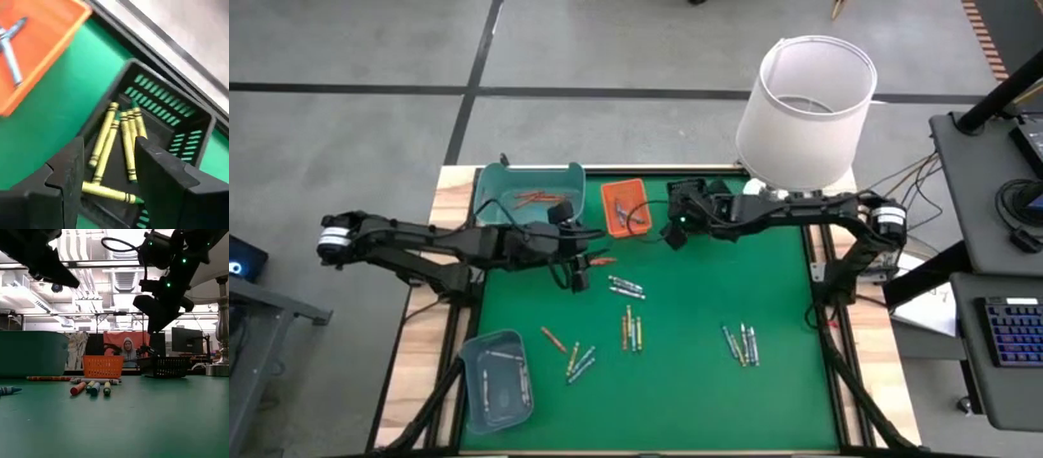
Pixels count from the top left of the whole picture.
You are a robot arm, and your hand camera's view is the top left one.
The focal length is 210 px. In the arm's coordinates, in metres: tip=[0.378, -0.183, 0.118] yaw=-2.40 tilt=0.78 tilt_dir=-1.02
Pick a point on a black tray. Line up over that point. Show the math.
Black tray: pixel (189, 127)
Spot straight below the gripper: (82, 173)
Offset right in the image ≈ 0.120 m
Offset up in the image ≈ 0.051 m
Image right, in the arm's axes = (cos(yaw), sin(yaw)) = (cos(-2.40), sin(-2.40)) = (-0.737, -0.675)
Image up, in the arm's axes = (-sin(yaw), cos(yaw)) = (0.675, -0.737)
Move = offset right * image right + offset up * image up = 0.120 * (-0.737, -0.675) + 0.051 * (0.675, -0.737) = (-0.054, -0.119) m
New position = tip + move = (0.378, -0.183) + (-0.054, -0.119) = (0.324, -0.302) m
Distance to move = sqrt((-0.054)^2 + (-0.119)^2) = 0.131 m
Lined up before moving (within 0.02 m)? 0.131 >= 0.02, so no
